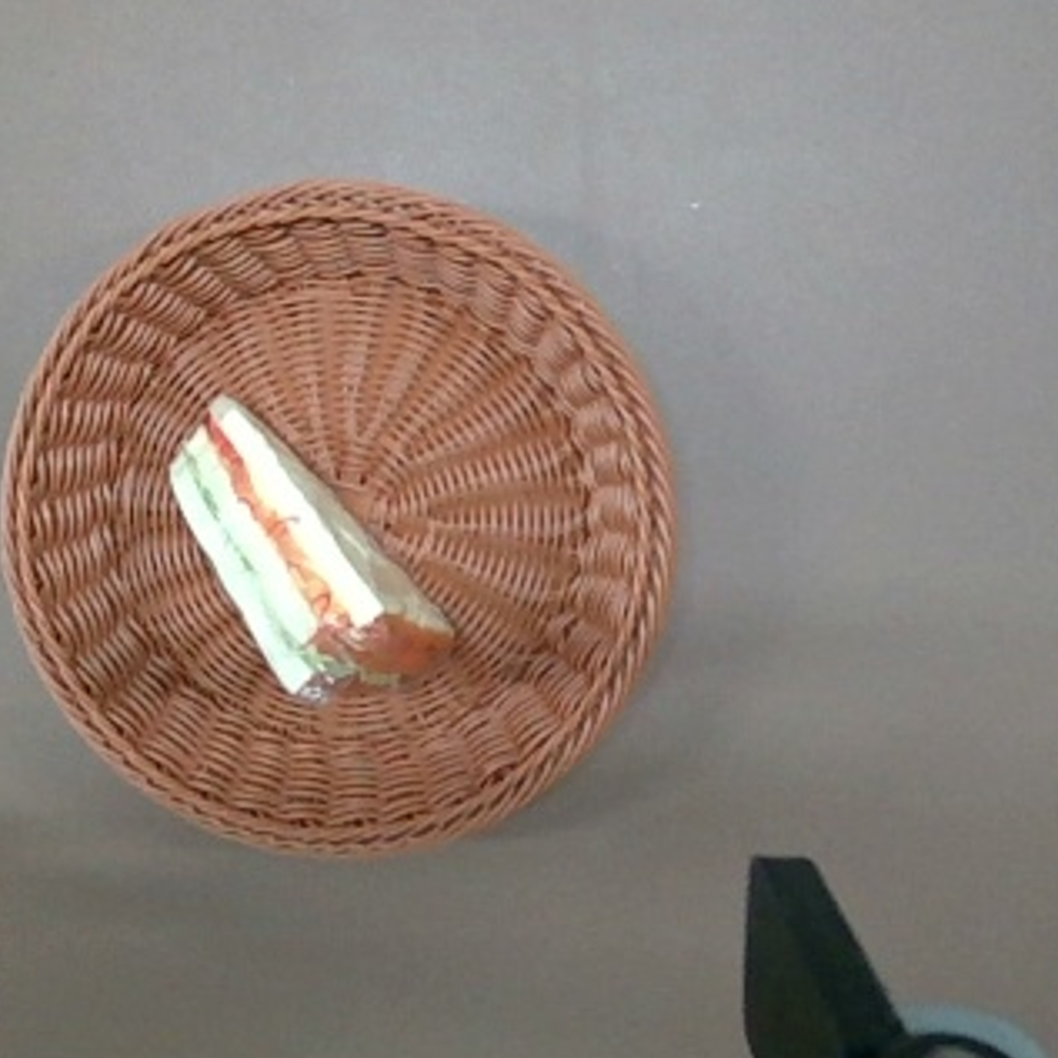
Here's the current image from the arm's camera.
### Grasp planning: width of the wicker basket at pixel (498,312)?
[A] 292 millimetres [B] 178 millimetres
[A]

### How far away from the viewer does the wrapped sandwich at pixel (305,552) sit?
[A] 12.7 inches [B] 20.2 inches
[B]

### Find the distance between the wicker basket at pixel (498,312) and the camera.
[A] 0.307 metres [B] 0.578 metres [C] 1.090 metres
[B]

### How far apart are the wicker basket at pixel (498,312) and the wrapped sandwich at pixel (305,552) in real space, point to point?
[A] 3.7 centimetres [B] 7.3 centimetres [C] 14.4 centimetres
[C]

